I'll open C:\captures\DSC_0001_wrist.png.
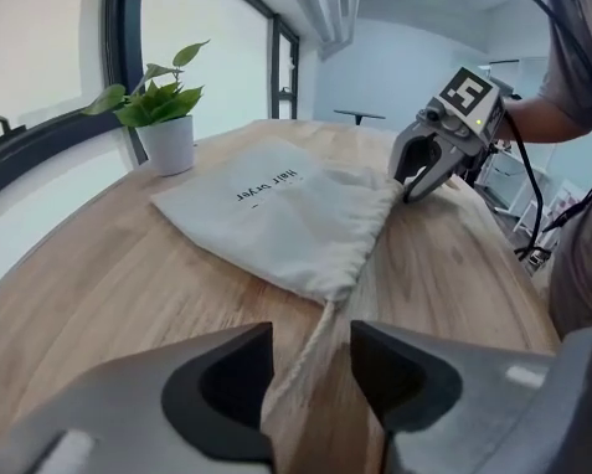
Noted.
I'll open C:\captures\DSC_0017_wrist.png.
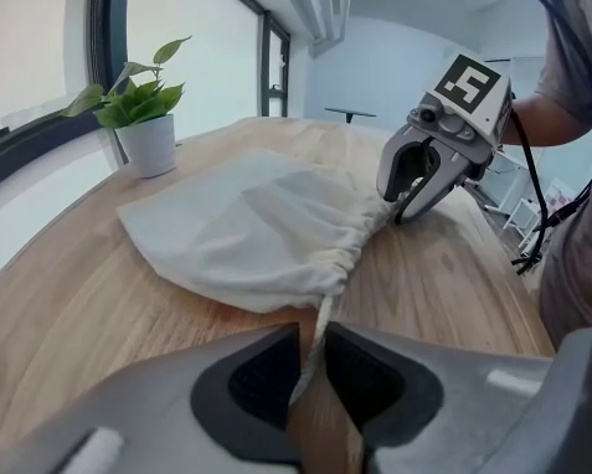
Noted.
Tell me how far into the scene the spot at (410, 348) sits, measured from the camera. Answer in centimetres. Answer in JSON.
{"estimate_cm": 6.5}
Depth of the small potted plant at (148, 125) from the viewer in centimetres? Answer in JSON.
{"estimate_cm": 22.2}
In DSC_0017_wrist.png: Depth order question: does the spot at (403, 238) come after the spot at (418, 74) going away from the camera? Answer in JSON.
{"estimate": false}
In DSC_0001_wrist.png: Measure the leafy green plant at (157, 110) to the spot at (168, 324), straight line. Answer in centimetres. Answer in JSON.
{"estimate_cm": 31.3}
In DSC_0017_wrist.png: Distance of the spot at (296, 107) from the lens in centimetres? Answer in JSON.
{"estimate_cm": 241.8}
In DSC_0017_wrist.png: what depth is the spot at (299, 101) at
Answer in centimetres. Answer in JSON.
{"estimate_cm": 235.7}
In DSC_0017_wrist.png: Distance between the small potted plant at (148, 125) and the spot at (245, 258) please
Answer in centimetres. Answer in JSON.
{"estimate_cm": 28.0}
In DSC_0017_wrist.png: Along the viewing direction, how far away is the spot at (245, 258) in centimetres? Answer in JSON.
{"estimate_cm": 13.6}
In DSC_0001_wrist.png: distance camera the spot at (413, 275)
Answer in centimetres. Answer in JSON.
{"estimate_cm": 14.0}
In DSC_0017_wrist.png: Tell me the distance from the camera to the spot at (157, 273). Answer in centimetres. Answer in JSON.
{"estimate_cm": 13.7}
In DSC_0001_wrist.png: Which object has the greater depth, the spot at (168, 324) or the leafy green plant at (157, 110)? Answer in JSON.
{"estimate": "leafy green plant at (157, 110)"}
